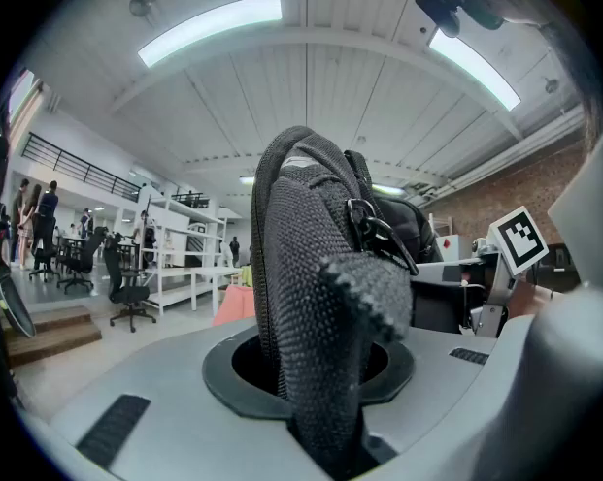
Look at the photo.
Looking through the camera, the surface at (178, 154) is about 218.8 cm away.
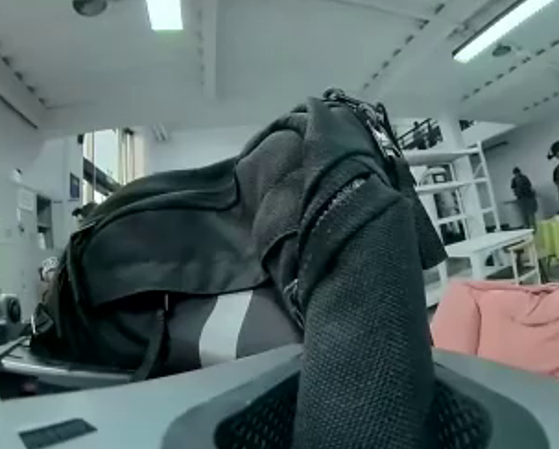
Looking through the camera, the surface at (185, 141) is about 879.1 cm away.
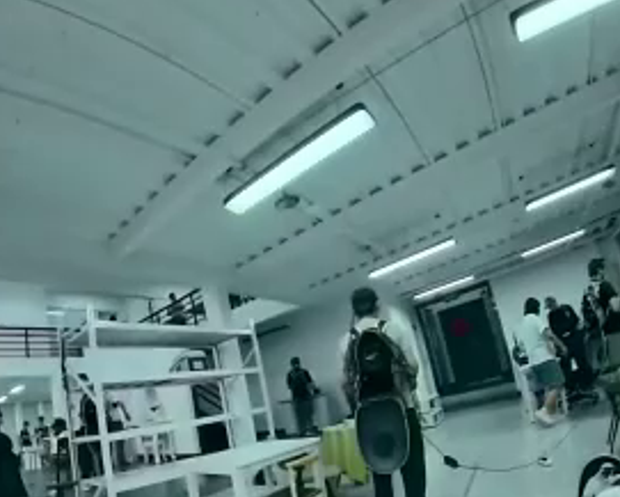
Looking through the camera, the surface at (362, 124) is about 232.6 cm away.
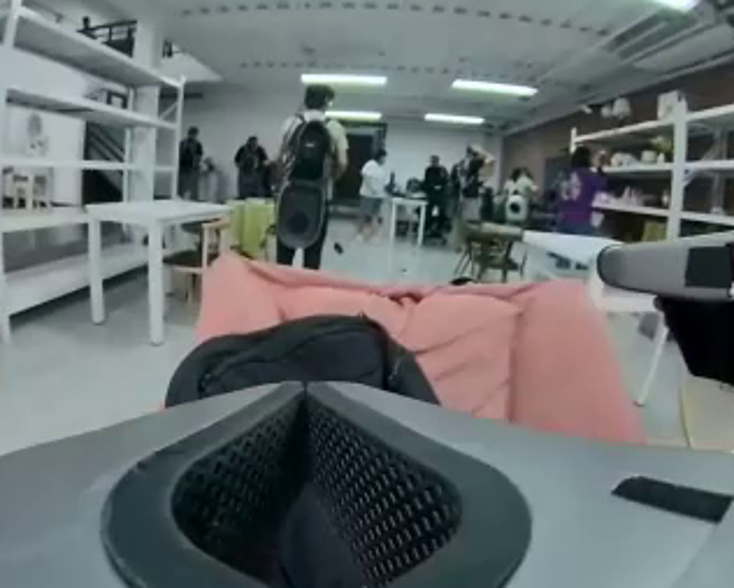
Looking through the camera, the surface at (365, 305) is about 55.0 cm away.
